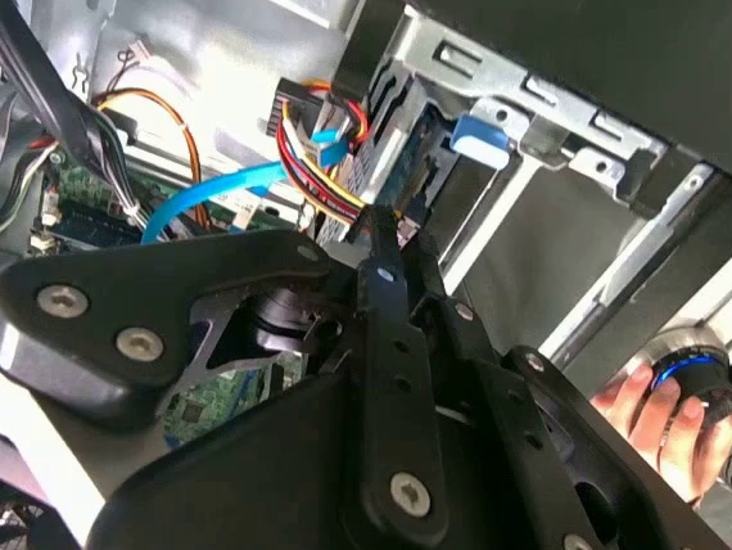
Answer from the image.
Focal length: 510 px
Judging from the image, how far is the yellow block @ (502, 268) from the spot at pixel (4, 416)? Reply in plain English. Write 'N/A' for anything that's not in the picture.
N/A
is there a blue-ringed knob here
yes
